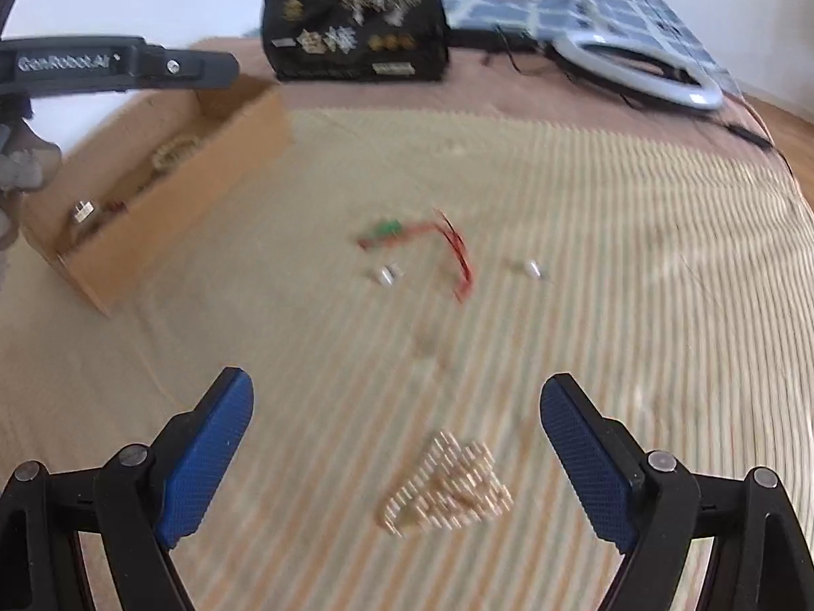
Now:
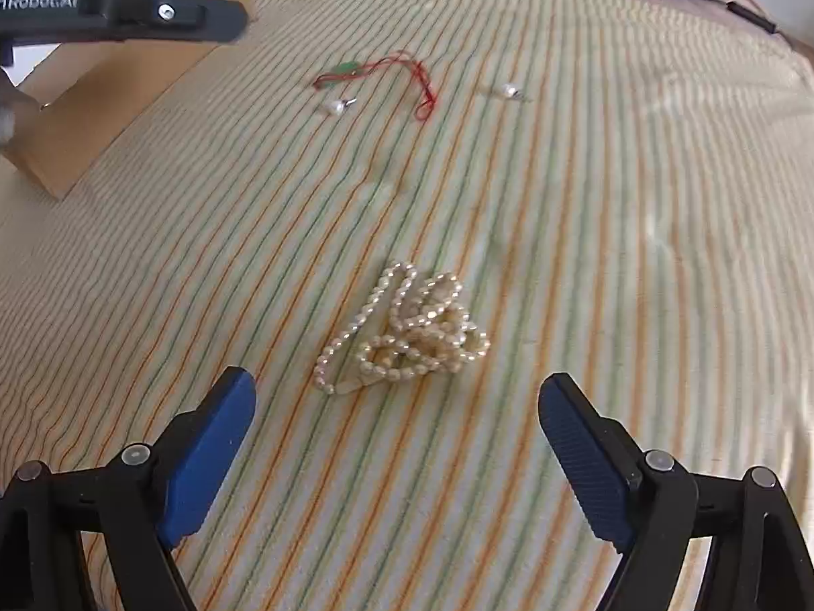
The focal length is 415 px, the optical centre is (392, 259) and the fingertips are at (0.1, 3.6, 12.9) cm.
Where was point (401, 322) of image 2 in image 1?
[446, 481]
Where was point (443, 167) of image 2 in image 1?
[479, 347]
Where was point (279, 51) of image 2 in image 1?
[322, 193]
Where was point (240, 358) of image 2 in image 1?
[319, 503]
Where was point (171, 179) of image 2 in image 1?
[231, 326]
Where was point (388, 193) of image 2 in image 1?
[434, 369]
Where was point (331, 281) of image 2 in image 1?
[392, 444]
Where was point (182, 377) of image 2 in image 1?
[266, 516]
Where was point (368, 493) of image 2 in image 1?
[423, 600]
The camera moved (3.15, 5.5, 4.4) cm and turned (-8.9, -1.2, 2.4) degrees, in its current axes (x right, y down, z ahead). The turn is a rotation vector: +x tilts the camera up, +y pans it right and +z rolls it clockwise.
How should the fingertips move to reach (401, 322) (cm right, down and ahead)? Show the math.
In image 1: (446, 481)
Lens distortion: too large to triangulate
Depth by eye ≈ 14.8 cm
Right of the camera = (x - centre x) * depth / focal length = (401 - 392) * 14.8 / 415 = 0.3 cm
Down from the camera = (y - centre y) * depth / focal length = (322 - 259) * 14.8 / 415 = 2.2 cm
From the fingertips = (right, down, depth) - fingertips = (0.3, 2.2, 14.8) - (0.1, 3.6, 12.9) = (0.2, -1.4, 1.9) cm
If I closed now, would that point be between the fingertips? no
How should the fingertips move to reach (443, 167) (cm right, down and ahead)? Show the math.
In image 1: (479, 347)
Lens distortion: small
Corrected for the turn = (479, 347) rotated by (8.9, 1.2, -2.4) degrees = (489, 278)
Shift in y = 278 - 167 = 111 px
Pixels from centre = 278 - 259 = 19 px
Depth = (focal length * move down - pixels from centre * move ahead) / shift = (415 * 5.5 - 19 * 4.4) / 111 = (2282.5 - 83.6) / 111 = 2198.9 / 111 = 19.8 cm
Right of the camera = (x - centre x) * depth / focal length = (443 - 392) * 19.8 / 415 = 2.4 cm
Down from the camera = (y - centre y) * depth / focal length = (167 - 259) * 19.8 / 415 = -4.4 cm
From the fingertips = (right, down, depth) - fingertips = (2.4, -4.4, 19.8) - (0.1, 3.6, 12.9) = (2.3, -8.0, 6.9) cm
If I closed now, would that point be between the fingertips? no
